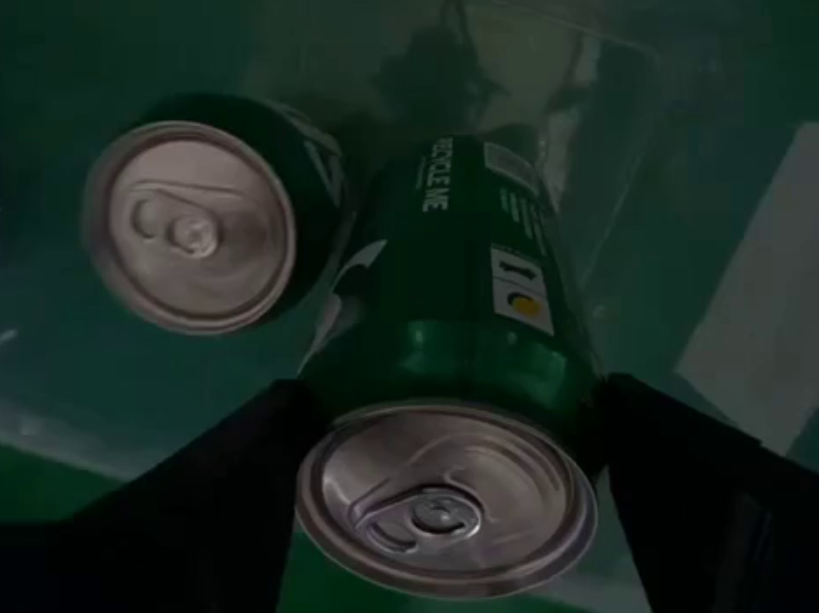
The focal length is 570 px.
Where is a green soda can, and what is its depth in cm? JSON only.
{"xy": [453, 365], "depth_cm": 9.2}
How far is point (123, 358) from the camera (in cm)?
29.9
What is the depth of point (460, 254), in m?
0.112
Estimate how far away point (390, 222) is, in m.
0.129
